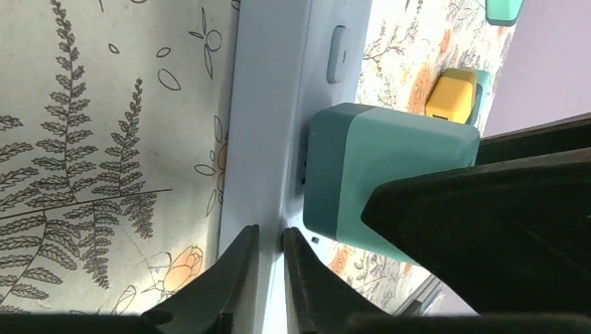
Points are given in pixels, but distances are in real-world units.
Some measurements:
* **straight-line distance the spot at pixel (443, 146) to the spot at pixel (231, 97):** 7 cm
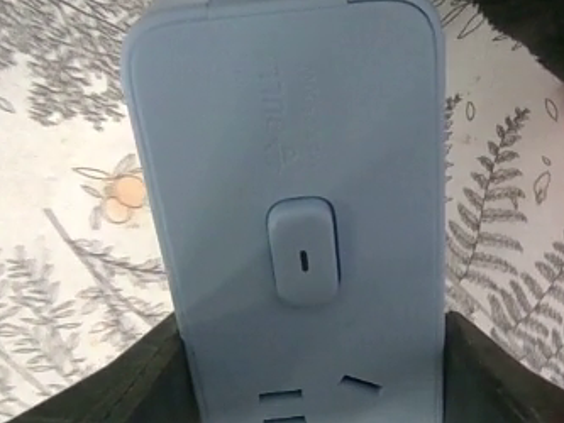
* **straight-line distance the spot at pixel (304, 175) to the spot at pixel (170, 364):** 3 cm
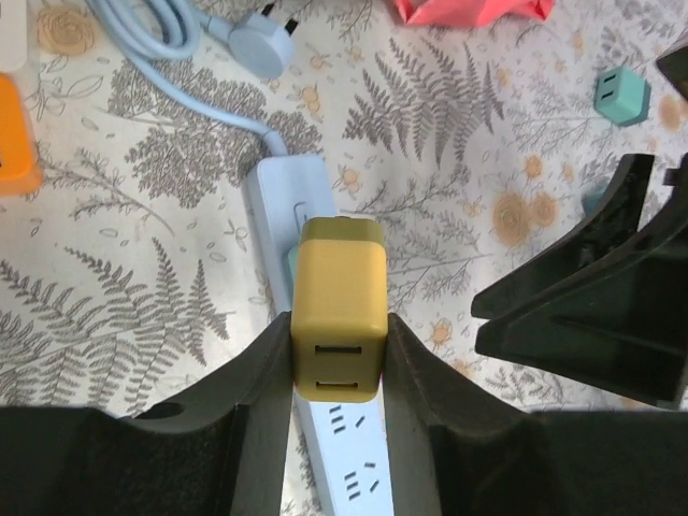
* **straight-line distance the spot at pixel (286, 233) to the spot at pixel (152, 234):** 8 cm
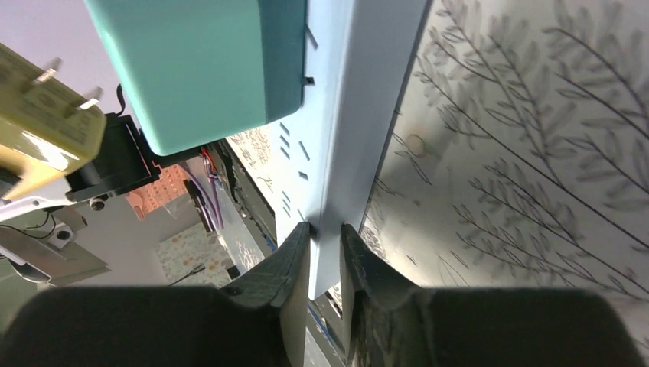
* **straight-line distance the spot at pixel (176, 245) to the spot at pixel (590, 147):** 249 cm
